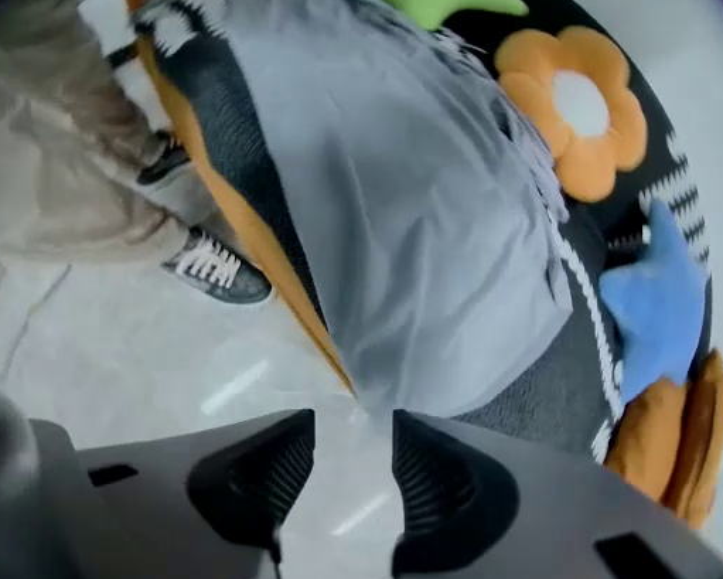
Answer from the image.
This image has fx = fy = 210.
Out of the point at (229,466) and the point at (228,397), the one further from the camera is the point at (228,397).
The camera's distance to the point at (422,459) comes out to 0.07 metres.
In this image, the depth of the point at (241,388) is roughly 0.30 metres.
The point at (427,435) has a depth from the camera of 0.07 metres.
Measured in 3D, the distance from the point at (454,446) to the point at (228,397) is 0.37 metres.
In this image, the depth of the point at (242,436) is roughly 0.06 metres.
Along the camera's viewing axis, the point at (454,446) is 0.06 metres out.
